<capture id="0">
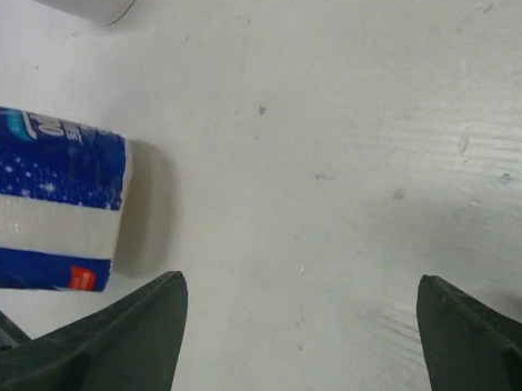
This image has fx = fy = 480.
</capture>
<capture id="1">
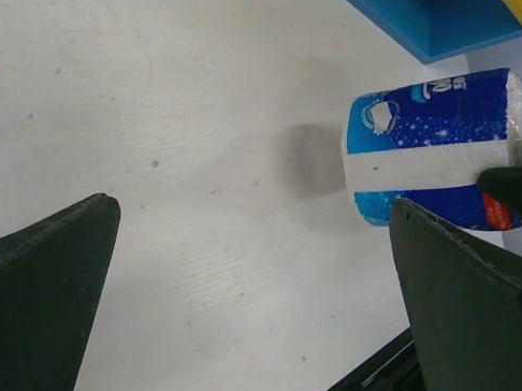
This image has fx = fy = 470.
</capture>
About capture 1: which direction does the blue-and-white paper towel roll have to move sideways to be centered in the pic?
left

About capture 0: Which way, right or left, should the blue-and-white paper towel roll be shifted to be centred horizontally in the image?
right

